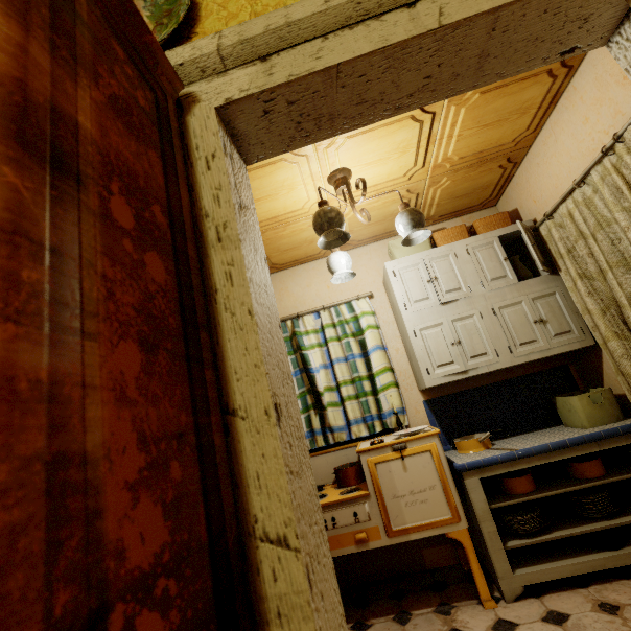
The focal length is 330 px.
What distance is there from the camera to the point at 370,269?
3473 millimetres

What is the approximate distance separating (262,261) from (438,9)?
751 millimetres

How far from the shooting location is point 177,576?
0.40m

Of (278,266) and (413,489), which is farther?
(278,266)

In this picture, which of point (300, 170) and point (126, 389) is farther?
point (300, 170)

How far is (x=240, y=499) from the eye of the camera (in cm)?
59

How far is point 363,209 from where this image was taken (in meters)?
2.48

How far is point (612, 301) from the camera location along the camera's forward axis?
207cm

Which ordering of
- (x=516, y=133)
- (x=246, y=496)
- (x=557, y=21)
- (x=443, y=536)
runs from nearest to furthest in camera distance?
(x=246, y=496)
(x=557, y=21)
(x=516, y=133)
(x=443, y=536)

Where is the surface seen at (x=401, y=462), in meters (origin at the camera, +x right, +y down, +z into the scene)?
(0.61, 1.04, 2.38)

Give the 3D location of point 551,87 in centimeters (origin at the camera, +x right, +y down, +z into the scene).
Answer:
(150, -146, 210)

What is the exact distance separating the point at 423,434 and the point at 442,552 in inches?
45.7

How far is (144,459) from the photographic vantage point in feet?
1.30

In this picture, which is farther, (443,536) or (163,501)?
(443,536)

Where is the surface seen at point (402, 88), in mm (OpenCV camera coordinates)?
(244, -636, 922)

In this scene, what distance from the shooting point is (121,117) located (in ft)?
1.84

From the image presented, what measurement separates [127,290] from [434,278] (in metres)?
2.67

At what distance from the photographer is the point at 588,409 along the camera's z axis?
2.39m

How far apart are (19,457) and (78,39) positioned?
0.59 metres

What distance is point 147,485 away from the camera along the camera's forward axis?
389mm

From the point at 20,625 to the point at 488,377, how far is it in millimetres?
3311

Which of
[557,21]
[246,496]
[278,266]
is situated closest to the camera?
[246,496]

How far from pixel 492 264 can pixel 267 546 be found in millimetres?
2829
